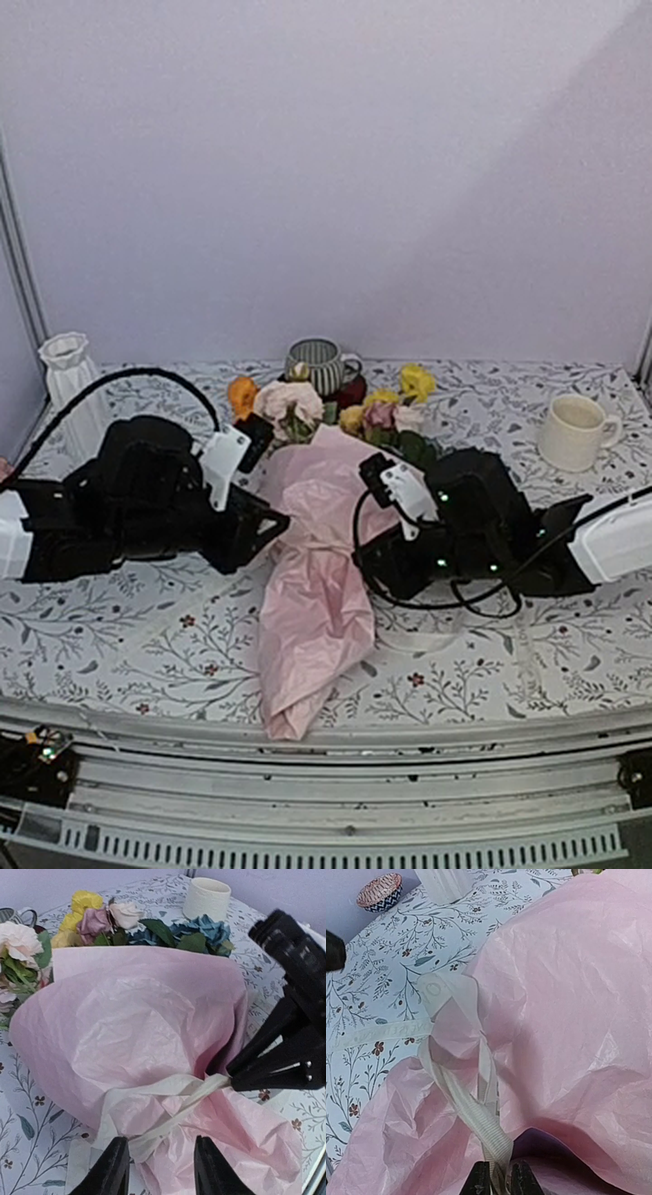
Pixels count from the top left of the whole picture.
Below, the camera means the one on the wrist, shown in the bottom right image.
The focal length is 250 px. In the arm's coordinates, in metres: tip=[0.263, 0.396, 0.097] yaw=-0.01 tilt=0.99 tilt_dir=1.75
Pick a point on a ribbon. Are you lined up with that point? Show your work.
Ribbon: at (474, 1117)
Spot straight below the gripper: (500, 1170)
Error right in the image ≈ -0.009 m
Error up in the image ≈ 0.022 m
Image right, in the arm's axes = (cos(yaw), sin(yaw)) = (cos(-0.01), sin(-0.01)) = (1.000, -0.010)
Image up, in the arm's axes = (-sin(yaw), cos(yaw)) = (0.010, 1.000)
Move = error right × image right + error up × image up = -0.009 × (1.000, -0.010) + 0.022 × (0.010, 1.000) = (-0.009, 0.022) m
Target = tip + move = (0.263, 0.396) + (-0.009, 0.022) = (0.254, 0.418) m
Length of the move = √((-0.009)² + 0.022²) = 0.024 m
Lined up (within 0.02 m)? 0.024 ≥ 0.02, so no
